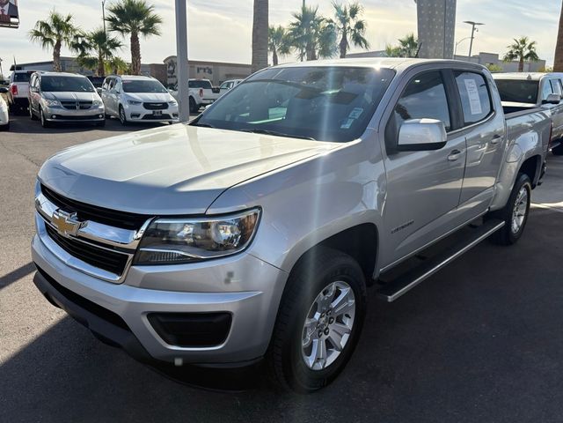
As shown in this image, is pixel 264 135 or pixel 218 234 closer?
pixel 218 234

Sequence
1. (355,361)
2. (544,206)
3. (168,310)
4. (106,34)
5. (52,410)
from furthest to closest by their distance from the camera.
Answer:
(106,34) → (544,206) → (355,361) → (52,410) → (168,310)

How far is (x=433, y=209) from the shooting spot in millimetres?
3596

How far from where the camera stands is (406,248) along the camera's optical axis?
3438mm

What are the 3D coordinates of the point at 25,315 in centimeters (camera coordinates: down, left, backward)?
(76, 187, -358)

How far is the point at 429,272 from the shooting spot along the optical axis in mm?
3488

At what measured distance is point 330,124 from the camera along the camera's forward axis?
321 centimetres

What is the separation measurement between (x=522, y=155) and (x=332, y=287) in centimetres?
333

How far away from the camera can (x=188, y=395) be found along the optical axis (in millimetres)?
2781

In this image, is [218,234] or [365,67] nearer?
[218,234]

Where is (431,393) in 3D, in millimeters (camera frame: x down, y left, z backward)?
(1049, -866, -2818)

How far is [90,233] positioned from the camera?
239 cm

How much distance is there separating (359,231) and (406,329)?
107cm

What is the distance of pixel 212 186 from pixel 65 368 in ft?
5.37

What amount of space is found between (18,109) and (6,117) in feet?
24.4

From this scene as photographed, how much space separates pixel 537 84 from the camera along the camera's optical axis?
10.3 meters

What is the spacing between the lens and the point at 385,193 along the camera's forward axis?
2.99 m

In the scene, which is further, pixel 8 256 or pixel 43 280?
pixel 8 256

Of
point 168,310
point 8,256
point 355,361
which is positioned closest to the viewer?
point 168,310

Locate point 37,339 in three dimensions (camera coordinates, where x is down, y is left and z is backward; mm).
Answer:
(860, 1640, -3279)

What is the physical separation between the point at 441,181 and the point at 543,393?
5.00 feet

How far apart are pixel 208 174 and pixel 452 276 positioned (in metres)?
3.05

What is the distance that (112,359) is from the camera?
310 centimetres
